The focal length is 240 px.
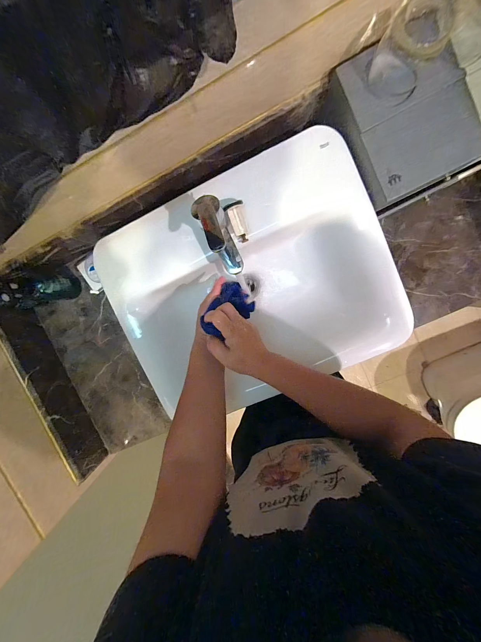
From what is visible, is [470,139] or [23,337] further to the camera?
[23,337]

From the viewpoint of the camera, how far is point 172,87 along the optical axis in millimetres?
235

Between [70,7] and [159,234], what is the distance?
306 mm

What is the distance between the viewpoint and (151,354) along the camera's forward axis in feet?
1.70

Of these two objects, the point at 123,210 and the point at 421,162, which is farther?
the point at 123,210

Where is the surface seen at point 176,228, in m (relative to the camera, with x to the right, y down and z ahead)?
(-0.124, -0.178, 0.462)

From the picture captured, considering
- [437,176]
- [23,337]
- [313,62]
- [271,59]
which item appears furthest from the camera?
[23,337]

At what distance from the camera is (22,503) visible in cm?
45.9

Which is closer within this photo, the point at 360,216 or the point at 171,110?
the point at 171,110

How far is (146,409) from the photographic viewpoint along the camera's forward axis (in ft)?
2.04

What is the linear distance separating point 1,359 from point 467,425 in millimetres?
1606

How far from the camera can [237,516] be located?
9.71 inches

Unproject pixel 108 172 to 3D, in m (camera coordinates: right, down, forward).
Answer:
(-0.219, -0.247, 0.396)

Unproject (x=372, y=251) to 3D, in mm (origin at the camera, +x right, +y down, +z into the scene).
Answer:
(249, -131, 449)

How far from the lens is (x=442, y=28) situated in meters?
0.32

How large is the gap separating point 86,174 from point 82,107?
0.669 feet

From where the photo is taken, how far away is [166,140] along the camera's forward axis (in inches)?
15.26

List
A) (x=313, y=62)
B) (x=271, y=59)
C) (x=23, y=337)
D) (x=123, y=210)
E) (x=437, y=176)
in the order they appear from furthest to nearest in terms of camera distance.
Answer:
1. (x=23, y=337)
2. (x=123, y=210)
3. (x=437, y=176)
4. (x=313, y=62)
5. (x=271, y=59)

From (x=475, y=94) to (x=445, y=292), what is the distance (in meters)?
0.34

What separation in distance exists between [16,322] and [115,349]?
0.721 feet

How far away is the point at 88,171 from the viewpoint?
0.37 m

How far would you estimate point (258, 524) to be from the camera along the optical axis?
22.4cm
